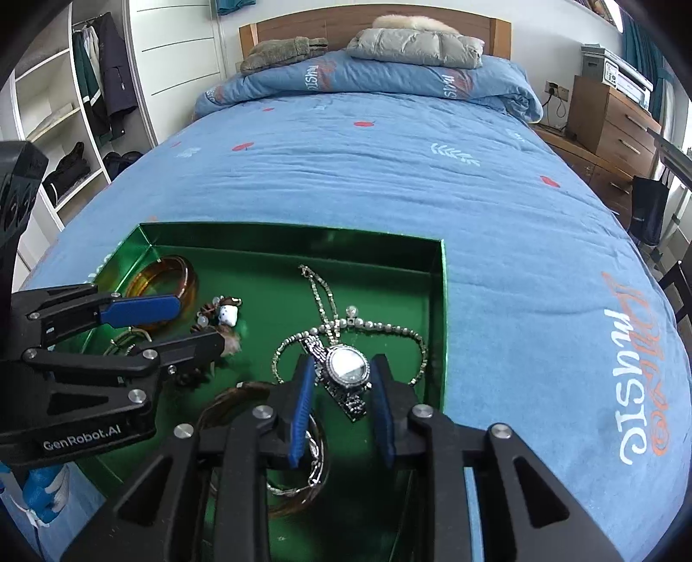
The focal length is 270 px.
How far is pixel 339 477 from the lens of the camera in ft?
0.36

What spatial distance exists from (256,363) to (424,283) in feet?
0.41

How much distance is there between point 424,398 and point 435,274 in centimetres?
8.0

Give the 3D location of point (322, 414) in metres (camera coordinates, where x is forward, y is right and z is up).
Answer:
(0.132, -0.011, -0.067)

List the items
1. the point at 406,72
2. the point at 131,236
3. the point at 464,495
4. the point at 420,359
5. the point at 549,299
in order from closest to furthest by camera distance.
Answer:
the point at 464,495
the point at 420,359
the point at 549,299
the point at 131,236
the point at 406,72

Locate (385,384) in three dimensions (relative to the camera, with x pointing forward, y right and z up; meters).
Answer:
(0.090, 0.015, -0.033)

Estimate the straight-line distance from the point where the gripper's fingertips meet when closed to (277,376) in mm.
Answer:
44

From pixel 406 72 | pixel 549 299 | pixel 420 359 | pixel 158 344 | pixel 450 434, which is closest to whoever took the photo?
pixel 450 434

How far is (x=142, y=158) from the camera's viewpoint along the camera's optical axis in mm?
608

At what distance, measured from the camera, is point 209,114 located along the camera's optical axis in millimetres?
933

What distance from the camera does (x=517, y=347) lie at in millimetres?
148

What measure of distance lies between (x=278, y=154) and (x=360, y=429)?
407mm

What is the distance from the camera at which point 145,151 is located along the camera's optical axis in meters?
1.04

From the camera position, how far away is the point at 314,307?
6.95 inches

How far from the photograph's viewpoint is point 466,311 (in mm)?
171

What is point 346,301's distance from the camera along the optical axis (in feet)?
0.58

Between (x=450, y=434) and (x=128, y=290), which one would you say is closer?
(x=450, y=434)

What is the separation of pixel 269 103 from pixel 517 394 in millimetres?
1108

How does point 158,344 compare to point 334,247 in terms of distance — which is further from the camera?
point 334,247

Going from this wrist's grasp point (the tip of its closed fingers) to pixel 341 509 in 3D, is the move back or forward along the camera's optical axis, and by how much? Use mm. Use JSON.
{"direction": "back", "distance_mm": 30}

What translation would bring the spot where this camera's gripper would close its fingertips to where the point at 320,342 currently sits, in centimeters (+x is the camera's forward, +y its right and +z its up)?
(2.9, -1.5, 0.6)

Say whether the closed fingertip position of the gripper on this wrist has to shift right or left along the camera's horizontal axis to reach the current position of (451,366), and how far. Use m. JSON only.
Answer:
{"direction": "right", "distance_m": 0.065}

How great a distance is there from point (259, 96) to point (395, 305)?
1214mm

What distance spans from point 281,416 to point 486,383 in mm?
124

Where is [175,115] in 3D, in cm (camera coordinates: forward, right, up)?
(103.2, -95.2, 100.0)

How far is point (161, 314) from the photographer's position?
0.15m

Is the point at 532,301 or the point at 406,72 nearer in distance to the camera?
the point at 532,301
